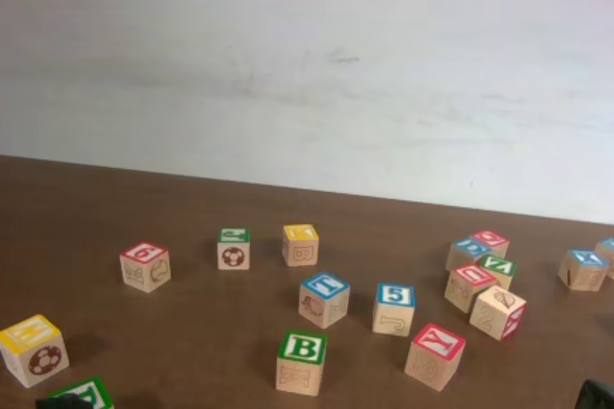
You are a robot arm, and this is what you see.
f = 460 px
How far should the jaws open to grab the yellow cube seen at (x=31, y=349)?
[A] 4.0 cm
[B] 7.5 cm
[A]
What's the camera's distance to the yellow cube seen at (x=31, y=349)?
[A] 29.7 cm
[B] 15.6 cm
[A]
